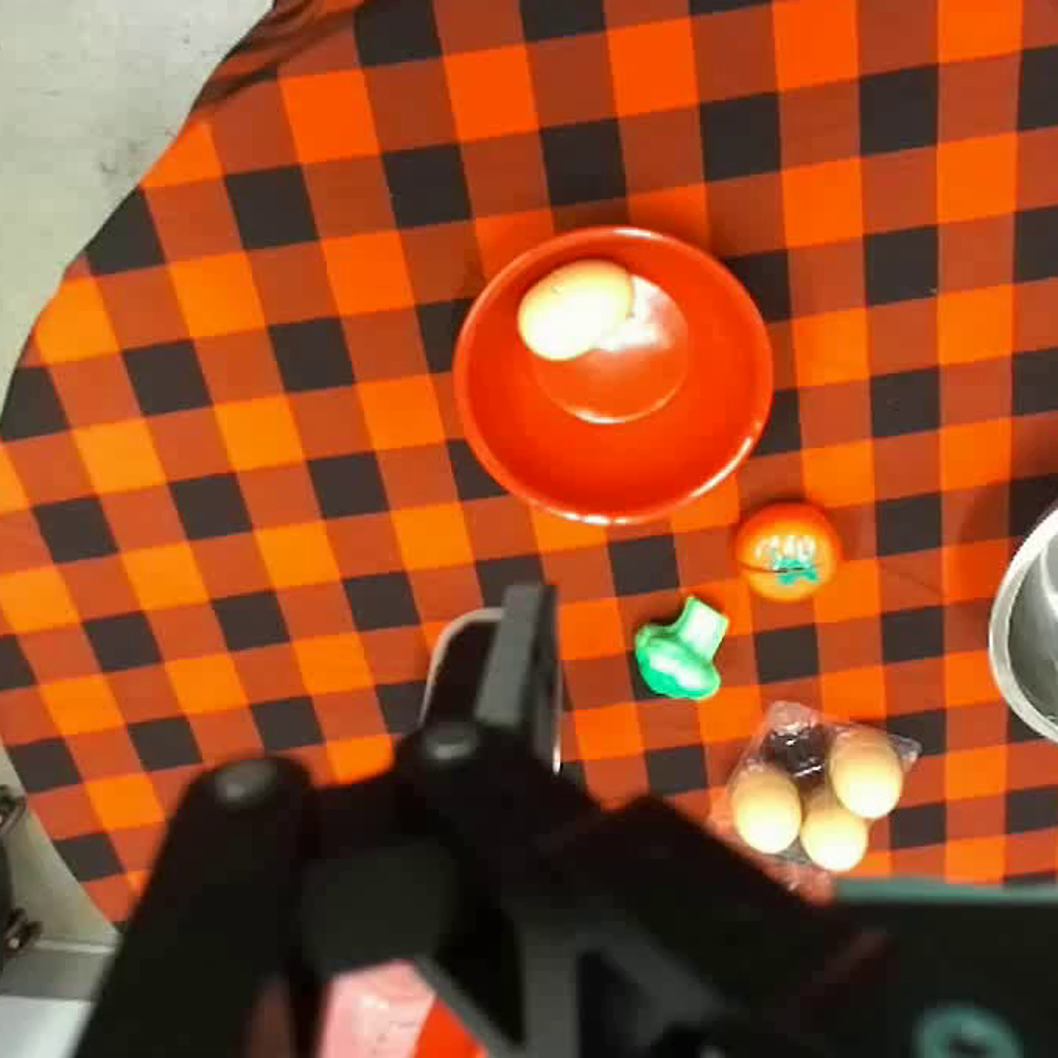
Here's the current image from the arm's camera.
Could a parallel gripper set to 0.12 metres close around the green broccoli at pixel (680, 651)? yes
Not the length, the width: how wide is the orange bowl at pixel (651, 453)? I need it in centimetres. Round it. 17 centimetres
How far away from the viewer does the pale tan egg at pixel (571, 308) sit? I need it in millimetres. 580 millimetres
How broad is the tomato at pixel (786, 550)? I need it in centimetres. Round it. 6 centimetres
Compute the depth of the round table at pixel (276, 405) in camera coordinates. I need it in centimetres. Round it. 65 centimetres
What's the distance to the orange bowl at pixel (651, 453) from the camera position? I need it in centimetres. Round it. 65 centimetres
